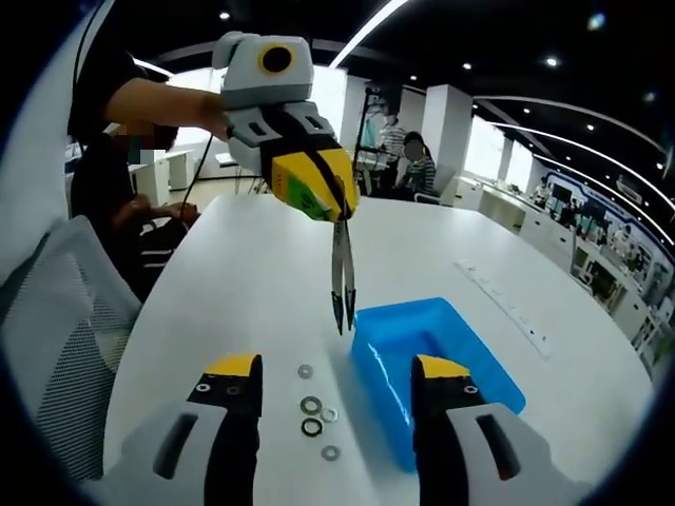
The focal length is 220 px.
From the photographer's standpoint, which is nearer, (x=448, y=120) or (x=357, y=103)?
(x=448, y=120)

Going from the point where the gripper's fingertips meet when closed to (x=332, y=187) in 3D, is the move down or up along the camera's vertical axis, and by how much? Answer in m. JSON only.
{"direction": "up", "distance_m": 0.101}

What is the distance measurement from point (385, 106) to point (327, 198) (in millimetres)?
1947

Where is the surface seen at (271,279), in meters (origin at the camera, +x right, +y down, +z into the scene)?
(-0.099, 0.033, 0.318)

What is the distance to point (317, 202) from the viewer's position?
0.110 m

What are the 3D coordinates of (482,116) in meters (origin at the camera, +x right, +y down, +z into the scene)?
(3.376, -3.322, 3.635)

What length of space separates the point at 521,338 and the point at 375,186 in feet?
7.459

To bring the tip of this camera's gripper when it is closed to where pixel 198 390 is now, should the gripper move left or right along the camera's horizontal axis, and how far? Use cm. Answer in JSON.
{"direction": "left", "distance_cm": 5.8}

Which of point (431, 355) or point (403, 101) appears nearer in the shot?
point (431, 355)

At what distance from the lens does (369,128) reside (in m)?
1.685

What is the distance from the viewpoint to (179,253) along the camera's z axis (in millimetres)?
338

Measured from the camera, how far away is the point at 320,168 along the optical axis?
0.411ft

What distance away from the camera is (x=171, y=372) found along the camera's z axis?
156mm

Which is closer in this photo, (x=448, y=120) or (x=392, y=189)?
(x=392, y=189)

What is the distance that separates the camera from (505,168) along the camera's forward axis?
168.69 inches

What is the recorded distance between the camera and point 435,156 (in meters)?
3.582

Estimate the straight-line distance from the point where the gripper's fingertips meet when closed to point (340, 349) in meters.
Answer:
0.111

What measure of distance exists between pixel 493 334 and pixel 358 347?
0.221 metres

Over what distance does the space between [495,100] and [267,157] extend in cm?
520.9

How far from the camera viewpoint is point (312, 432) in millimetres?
144

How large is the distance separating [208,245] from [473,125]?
17.929ft

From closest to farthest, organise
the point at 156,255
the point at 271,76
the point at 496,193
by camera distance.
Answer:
the point at 271,76 → the point at 156,255 → the point at 496,193

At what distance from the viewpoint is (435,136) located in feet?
11.367

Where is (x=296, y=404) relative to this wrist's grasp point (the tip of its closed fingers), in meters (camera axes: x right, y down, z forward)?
(-0.041, 0.069, 0.040)

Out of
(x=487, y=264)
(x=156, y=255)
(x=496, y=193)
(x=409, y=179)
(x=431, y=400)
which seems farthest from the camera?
(x=496, y=193)

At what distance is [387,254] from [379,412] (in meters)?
0.313

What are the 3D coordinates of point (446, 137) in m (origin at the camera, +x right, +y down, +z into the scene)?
(1.997, -2.228, 3.349)
